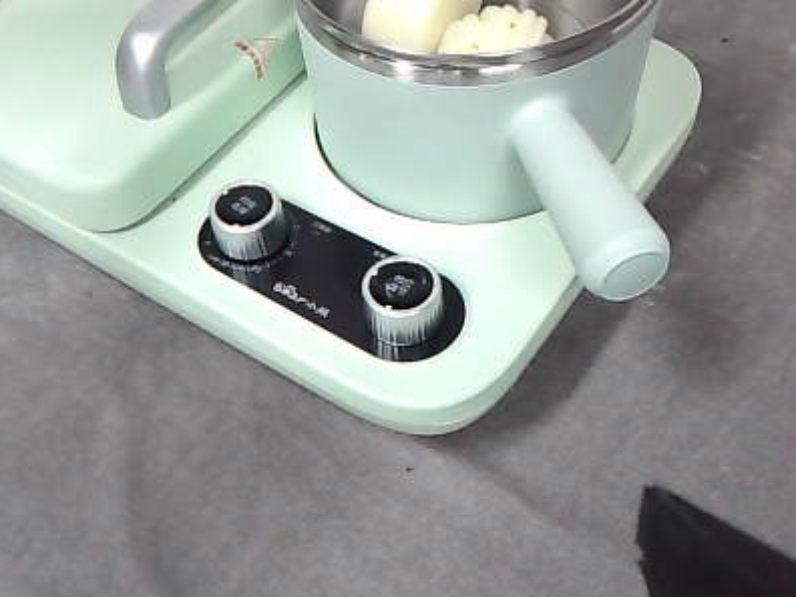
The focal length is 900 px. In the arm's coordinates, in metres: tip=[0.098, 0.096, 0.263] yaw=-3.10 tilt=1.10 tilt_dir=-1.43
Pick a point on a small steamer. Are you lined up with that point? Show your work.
Small steamer: at (477, 125)
Where the gripper would land, going straight down: below the picture
Offset right in the picture ≈ 0.048 m
Offset up in the picture ≈ 0.231 m
Picture right, in the arm's axes = (cos(yaw), sin(yaw)) = (cos(-3.10), sin(-3.10)) = (-0.999, -0.042)
Picture up, in the arm's axes = (-sin(yaw), cos(yaw)) = (0.042, -0.999)
Move = offset right × picture right + offset up × picture up = 0.048 × (-0.999, -0.042) + 0.231 × (0.042, -0.999) = (-0.038, -0.233) m
Goal = tip + move = (0.098, 0.096) + (-0.038, -0.233) = (0.060, -0.137) m
Length of the move = √((-0.038)² + (-0.233)²) = 0.236 m
Lined up (within 0.02 m)? 0.236 ≥ 0.02, so no
